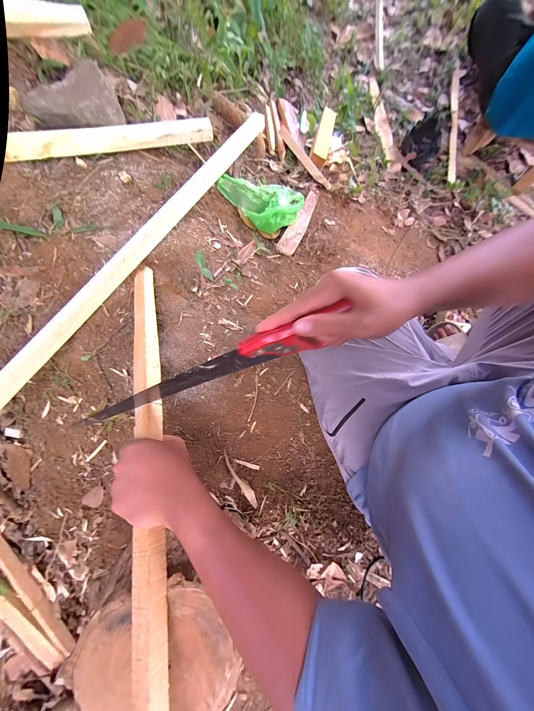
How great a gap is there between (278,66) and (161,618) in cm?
160.7

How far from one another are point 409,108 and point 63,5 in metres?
1.460

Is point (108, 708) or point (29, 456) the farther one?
point (29, 456)

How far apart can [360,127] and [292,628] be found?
5.650 feet

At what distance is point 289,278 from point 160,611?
0.707 metres

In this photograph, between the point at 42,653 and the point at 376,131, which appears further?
the point at 376,131

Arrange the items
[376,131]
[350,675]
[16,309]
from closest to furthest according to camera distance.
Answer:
[350,675]
[16,309]
[376,131]

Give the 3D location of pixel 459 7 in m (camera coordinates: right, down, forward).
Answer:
(1.061, -1.925, 1.277)

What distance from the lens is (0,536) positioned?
1.820 ft

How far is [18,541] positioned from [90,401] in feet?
1.406

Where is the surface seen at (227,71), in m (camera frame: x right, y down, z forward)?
(-0.125, -0.888, 0.717)

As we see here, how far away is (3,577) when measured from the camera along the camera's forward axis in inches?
20.83

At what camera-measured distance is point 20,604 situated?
52.5 centimetres

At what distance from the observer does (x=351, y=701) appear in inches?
7.18

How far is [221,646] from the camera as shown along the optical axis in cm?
29.2

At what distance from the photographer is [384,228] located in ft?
3.016

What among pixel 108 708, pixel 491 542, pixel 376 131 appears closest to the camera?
pixel 491 542

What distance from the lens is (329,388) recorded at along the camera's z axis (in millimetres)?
437

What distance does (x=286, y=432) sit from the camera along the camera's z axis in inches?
19.74

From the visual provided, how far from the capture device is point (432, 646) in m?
0.151

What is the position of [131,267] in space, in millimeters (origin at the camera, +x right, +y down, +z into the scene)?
(-294, -191, 501)

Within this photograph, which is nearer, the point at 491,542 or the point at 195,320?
the point at 491,542

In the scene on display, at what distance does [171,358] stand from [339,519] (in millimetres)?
504
